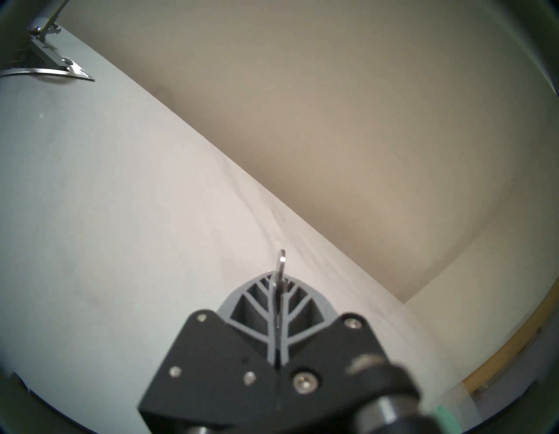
Q: I'd like the distance from the camera to the point at x=430, y=198. Report lengths in centimeters. Format: JSON
A: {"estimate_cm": 100.7}
Q: I'd like the distance from the camera to the point at x=457, y=104. Report lengths in centimeters. Format: JSON
A: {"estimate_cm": 81.4}
Q: I'd like the distance from the camera to the point at x=454, y=80. Report lengths in centimeters. Format: JSON
A: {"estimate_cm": 76.8}
Q: I'd like the distance from the camera to the point at x=161, y=141. Report lengths in centimeters. Format: JSON
A: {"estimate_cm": 43.9}
Q: I'd like the distance from the camera to the point at x=129, y=334. Report lengths in centimeters. Format: JSON
A: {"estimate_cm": 13.0}
